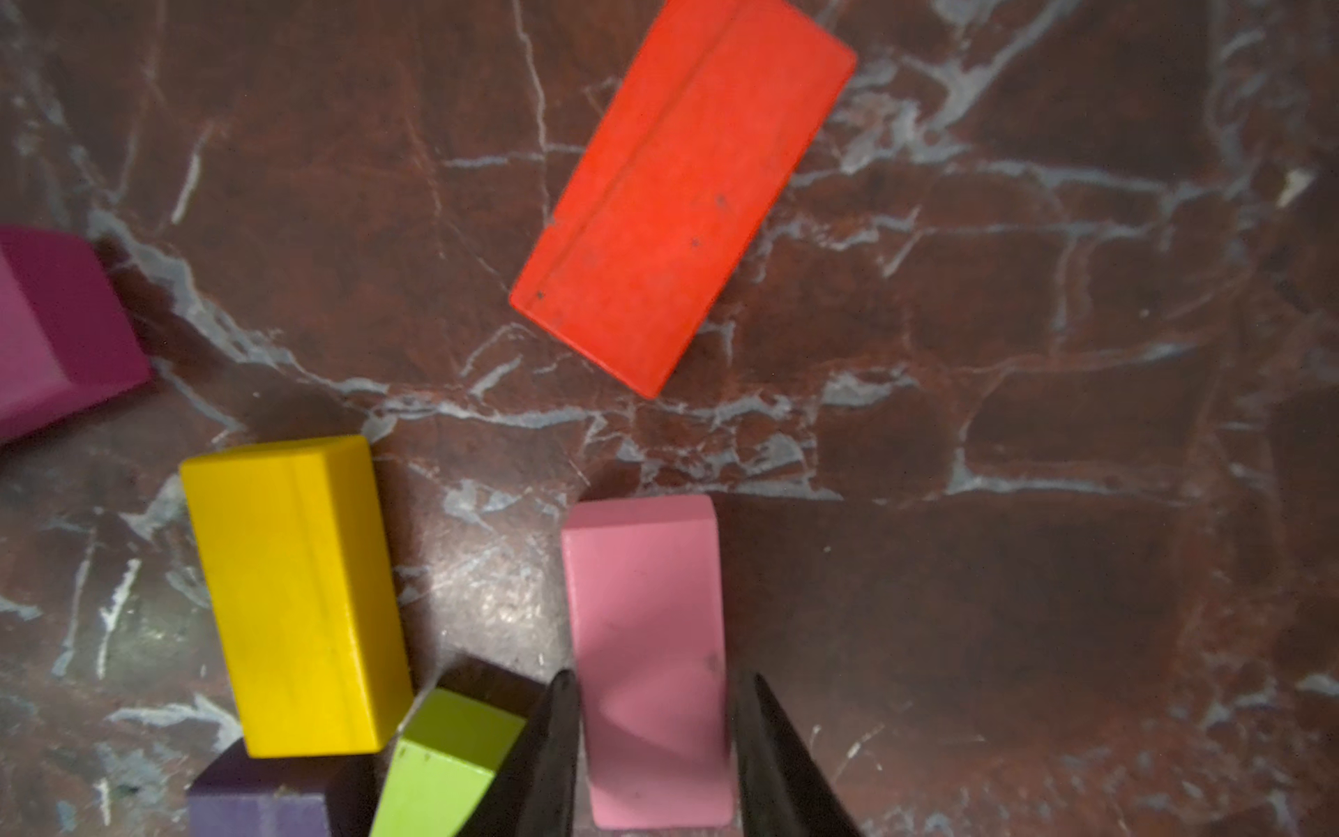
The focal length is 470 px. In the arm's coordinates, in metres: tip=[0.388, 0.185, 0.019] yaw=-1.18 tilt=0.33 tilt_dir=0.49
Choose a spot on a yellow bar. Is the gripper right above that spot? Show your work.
Yellow bar: pixel (286, 510)
Spot straight below the gripper: (656, 689)
Error right in the picture: about -0.069 m
Error up in the picture: about 0.035 m
Picture right, in the arm's axes = (cos(yaw), sin(yaw)) = (cos(-1.18), sin(-1.18)) = (0.381, -0.925)
Picture up, in the arm's axes = (-sin(yaw), cos(yaw)) = (0.925, 0.381)
Move = error right * picture right + error up * picture up = -0.069 * (0.381, -0.925) + 0.035 * (0.925, 0.381) = (0.006, 0.077) m
Target = tip + move = (0.388, 0.185) + (0.006, 0.077) = (0.394, 0.262) m
Length of the move = sqrt(0.006^2 + 0.077^2) = 0.077 m
Lined up (within 0.02 m)? 0.077 >= 0.02, so no
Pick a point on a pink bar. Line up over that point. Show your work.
Pink bar: pixel (639, 547)
Spot straight below the gripper: (656, 689)
Error right in the picture: about -0.003 m
Error up in the picture: about 0.029 m
Picture right, in the arm's axes = (cos(yaw), sin(yaw)) = (cos(-1.18), sin(-1.18)) = (0.381, -0.925)
Picture up, in the arm's axes = (-sin(yaw), cos(yaw)) = (0.925, 0.381)
Move = error right * picture right + error up * picture up = -0.003 * (0.381, -0.925) + 0.029 * (0.925, 0.381) = (0.026, 0.014) m
Target = tip + move = (0.388, 0.185) + (0.026, 0.014) = (0.414, 0.199) m
Length of the move = sqrt(0.026^2 + 0.014^2) = 0.030 m
Lined up already (within 0.02 m)? 0.030 >= 0.02, so no
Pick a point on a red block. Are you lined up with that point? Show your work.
Red block: pixel (736, 77)
Spot straight below the gripper: (656, 689)
Error right in the picture: about 0.012 m
Error up in the picture: about 0.103 m
Picture right, in the arm's axes = (cos(yaw), sin(yaw)) = (cos(-1.18), sin(-1.18)) = (0.381, -0.925)
Picture up, in the arm's axes = (-sin(yaw), cos(yaw)) = (0.925, 0.381)
Move = error right * picture right + error up * picture up = 0.012 * (0.381, -0.925) + 0.103 * (0.925, 0.381) = (0.100, 0.028) m
Target = tip + move = (0.388, 0.185) + (0.100, 0.028) = (0.488, 0.213) m
Length of the move = sqrt(0.100^2 + 0.028^2) = 0.104 m
Lined up (within 0.02 m)? 0.104 >= 0.02, so no
